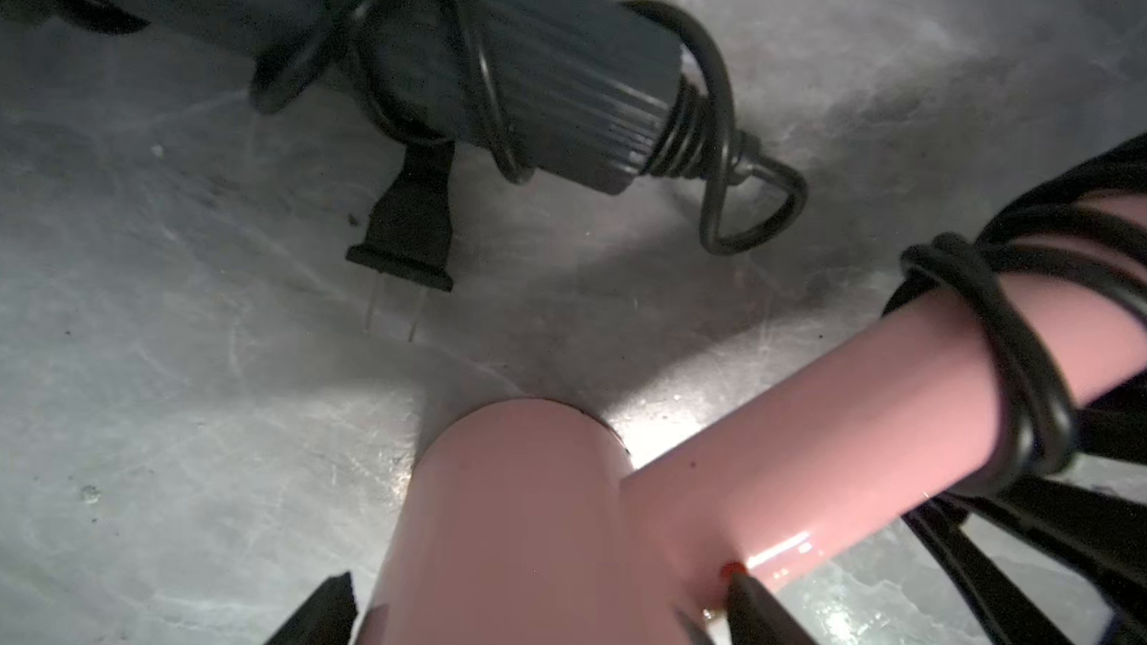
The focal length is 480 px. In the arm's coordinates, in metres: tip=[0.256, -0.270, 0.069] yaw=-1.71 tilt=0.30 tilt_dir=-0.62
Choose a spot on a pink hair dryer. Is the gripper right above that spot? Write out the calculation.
Pink hair dryer: pixel (1040, 351)
Spot straight below the gripper: (525, 462)
Offset right in the picture: about 0.088 m
Offset up in the picture: about 0.048 m
Picture right, in the arm's axes = (cos(yaw), sin(yaw)) = (cos(-1.71), sin(-1.71)) = (-0.139, -0.990)
Picture up, in the arm's axes = (-sin(yaw), cos(yaw)) = (0.990, -0.139)
Move = offset right * picture right + offset up * picture up = 0.088 * (-0.139, -0.990) + 0.048 * (0.990, -0.139) = (0.035, -0.094) m
Goal = tip + move = (0.256, -0.270) + (0.035, -0.094) = (0.291, -0.364) m
Distance to move = sqrt(0.035^2 + (-0.094)^2) = 0.100 m
Lined up (within 0.02 m)? 0.100 >= 0.02, so no
